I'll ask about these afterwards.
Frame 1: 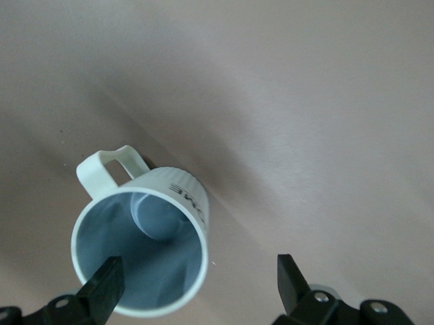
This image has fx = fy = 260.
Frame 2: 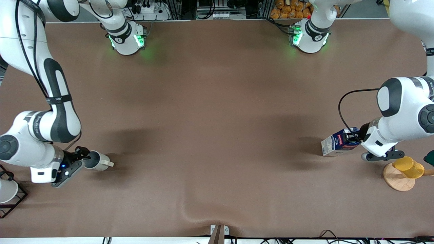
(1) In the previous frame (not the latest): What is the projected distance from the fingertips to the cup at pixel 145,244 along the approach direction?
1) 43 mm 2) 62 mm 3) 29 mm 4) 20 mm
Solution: 2)
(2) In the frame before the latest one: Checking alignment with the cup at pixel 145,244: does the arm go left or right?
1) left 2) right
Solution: 1)
